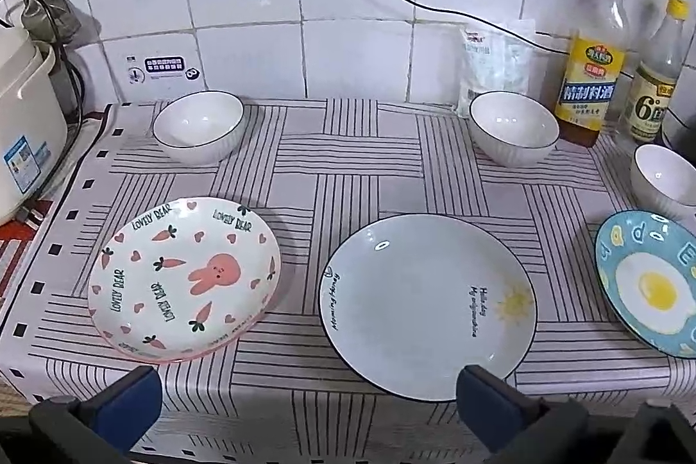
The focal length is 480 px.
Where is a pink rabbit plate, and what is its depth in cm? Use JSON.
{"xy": [185, 278], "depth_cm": 47.9}
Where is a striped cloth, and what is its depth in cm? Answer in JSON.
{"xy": [299, 165], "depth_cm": 58.1}
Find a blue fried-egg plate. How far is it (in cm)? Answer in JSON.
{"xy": [662, 282], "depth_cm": 43.5}
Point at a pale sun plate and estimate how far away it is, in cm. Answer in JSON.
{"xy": [428, 306], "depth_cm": 43.6}
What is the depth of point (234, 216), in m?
0.50
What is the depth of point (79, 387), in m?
0.44
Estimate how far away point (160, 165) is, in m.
0.60
